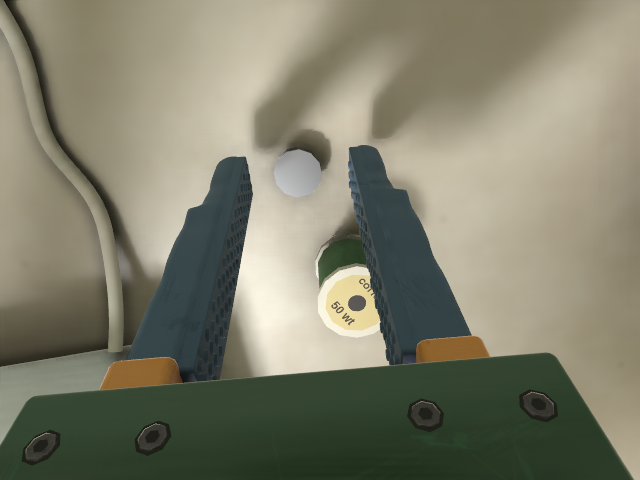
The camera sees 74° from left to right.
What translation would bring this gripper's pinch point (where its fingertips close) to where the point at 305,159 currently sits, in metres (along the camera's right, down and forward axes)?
(0.002, -0.007, 0.011)

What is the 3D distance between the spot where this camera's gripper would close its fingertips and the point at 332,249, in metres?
0.043

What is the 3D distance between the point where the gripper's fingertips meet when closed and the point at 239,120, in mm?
39

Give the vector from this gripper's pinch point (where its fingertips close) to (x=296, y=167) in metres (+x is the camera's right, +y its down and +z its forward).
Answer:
(-0.002, -0.003, 0.012)

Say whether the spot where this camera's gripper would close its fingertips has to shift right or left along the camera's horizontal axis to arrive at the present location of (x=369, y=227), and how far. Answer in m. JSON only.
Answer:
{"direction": "right", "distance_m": 0.022}

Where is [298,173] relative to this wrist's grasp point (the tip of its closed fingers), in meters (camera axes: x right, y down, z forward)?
(-0.001, -0.001, 0.013)

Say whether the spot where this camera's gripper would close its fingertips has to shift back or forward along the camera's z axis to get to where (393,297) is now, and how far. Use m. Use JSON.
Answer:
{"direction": "back", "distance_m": 0.075}

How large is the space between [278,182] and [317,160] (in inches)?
0.75

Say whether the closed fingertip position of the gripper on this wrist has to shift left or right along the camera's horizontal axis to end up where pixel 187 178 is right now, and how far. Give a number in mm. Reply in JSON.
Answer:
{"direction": "left", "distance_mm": 51}

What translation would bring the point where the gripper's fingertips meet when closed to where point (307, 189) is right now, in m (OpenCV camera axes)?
(0.003, 0.006, 0.015)

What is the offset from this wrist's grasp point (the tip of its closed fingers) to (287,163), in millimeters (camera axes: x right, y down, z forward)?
(-6, -5, 11)

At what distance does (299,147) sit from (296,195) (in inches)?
0.86

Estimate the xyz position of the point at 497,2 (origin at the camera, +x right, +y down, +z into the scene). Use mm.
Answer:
(72, -96, 170)

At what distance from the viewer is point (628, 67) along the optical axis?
18.0 centimetres

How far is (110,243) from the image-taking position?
0.617ft

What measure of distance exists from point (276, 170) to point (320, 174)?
0.74 inches

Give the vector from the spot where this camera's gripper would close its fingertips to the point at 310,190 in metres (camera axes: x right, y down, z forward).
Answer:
(0.004, 0.006, 0.015)

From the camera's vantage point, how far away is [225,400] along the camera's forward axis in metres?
0.061

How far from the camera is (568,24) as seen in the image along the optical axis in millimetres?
173

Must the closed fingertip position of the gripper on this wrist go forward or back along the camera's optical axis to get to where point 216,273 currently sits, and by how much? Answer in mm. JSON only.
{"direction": "back", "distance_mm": 63}
